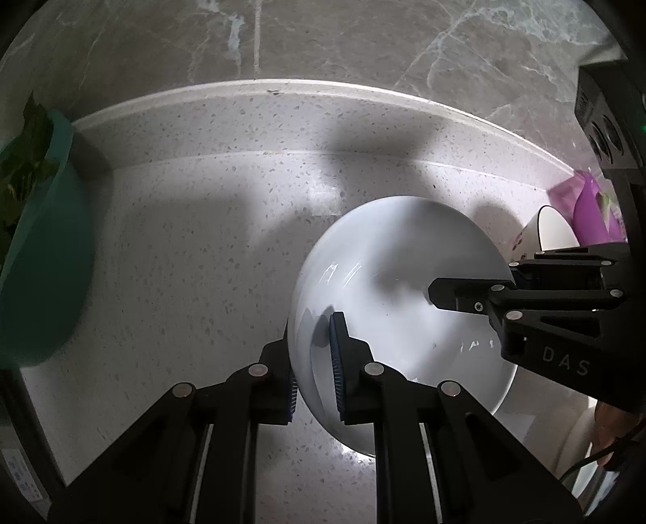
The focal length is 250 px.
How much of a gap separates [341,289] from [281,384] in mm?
75

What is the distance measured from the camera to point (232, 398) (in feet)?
0.203

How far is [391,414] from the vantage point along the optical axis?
0.056m

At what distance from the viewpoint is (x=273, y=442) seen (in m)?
0.158

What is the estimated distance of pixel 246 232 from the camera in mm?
202

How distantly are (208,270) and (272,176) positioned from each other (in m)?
0.104

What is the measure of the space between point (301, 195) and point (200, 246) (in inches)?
3.91

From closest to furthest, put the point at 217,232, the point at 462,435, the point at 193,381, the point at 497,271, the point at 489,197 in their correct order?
the point at 462,435 < the point at 497,271 < the point at 193,381 < the point at 217,232 < the point at 489,197

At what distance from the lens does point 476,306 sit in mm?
123

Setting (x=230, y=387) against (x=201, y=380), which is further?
(x=201, y=380)

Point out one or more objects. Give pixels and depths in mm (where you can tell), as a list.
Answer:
- raised counter lip (282, 87)
- white cup (552, 233)
- large white bowl (403, 290): 153 mm

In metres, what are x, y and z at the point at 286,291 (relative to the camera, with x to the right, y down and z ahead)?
(-0.021, 0.023, 0.193)

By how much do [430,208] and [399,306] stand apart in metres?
0.065

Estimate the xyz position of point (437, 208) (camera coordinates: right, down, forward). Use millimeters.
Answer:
(77, -33, 139)

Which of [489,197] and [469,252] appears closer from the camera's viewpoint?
[469,252]

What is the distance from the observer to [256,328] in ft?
0.594

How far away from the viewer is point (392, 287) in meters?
0.152

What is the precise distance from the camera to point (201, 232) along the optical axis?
19.6cm
